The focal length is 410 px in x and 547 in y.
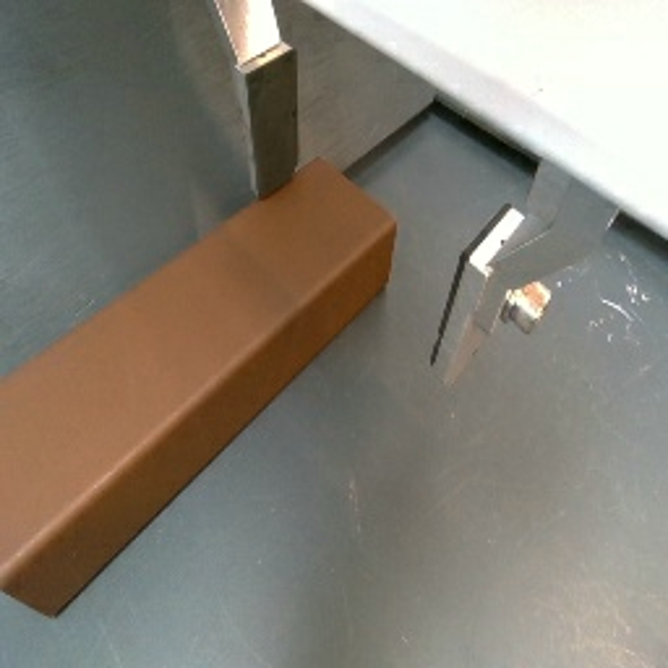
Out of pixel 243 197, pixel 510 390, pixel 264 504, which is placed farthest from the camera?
pixel 243 197

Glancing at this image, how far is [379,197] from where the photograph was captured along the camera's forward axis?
0.216 meters

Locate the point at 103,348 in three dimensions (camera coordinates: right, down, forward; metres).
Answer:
(-0.071, 0.003, 0.129)

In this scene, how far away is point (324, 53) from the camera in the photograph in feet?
0.669

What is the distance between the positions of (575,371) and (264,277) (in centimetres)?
12.9

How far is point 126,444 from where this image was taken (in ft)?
0.375

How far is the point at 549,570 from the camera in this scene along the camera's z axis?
5.09 inches

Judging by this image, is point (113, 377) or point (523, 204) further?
point (523, 204)

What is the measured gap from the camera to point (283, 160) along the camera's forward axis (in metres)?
0.169

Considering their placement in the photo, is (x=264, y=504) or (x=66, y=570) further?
(x=264, y=504)

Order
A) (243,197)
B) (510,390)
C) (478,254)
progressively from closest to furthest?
(478,254) → (510,390) → (243,197)

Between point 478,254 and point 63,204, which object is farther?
point 63,204

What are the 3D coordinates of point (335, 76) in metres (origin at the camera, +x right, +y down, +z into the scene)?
(0.005, -0.100, 0.208)

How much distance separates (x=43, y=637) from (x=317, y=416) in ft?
0.315

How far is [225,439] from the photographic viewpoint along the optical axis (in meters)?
0.143

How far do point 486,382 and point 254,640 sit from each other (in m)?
0.110

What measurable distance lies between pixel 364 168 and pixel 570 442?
0.471 ft

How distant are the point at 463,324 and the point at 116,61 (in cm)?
14.4

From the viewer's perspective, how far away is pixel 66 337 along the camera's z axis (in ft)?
0.430

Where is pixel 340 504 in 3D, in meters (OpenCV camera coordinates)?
(0.005, 0.042, 0.137)

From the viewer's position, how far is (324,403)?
156 millimetres

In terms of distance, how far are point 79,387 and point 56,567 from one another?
38mm

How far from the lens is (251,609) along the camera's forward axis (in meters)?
0.121
